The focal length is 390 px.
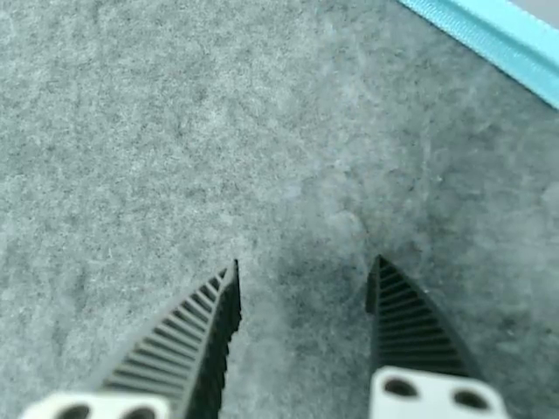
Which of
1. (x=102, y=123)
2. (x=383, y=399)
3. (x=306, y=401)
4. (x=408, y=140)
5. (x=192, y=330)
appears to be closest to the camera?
(x=383, y=399)

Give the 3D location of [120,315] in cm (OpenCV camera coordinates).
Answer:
(-6.2, 4.1, 15.5)

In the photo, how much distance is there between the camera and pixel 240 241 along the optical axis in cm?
15.7

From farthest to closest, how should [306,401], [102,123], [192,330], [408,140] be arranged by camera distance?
[102,123] → [408,140] → [306,401] → [192,330]

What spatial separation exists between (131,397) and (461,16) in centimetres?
17.6

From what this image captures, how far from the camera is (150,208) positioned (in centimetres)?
16.6

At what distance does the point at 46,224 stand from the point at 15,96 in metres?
0.072

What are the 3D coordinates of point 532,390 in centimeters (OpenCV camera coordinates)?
(8.4, 6.0, 13.0)

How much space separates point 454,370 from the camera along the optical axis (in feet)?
0.258

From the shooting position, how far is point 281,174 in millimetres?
163

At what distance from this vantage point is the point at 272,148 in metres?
0.166

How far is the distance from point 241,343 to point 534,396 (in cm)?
10.0

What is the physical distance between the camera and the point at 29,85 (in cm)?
19.4

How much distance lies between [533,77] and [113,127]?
0.176 m

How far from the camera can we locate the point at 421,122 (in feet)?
0.528

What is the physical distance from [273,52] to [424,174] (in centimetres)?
8.7

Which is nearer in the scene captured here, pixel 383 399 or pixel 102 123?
pixel 383 399

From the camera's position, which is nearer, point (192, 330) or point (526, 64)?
point (192, 330)

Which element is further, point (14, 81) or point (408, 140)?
point (14, 81)

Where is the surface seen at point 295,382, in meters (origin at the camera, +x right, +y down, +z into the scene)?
(0.006, 0.061, 0.140)

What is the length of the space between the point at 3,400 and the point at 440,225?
0.181 metres

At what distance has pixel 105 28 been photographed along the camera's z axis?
0.648 ft

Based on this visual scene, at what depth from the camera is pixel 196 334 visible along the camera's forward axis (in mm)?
92
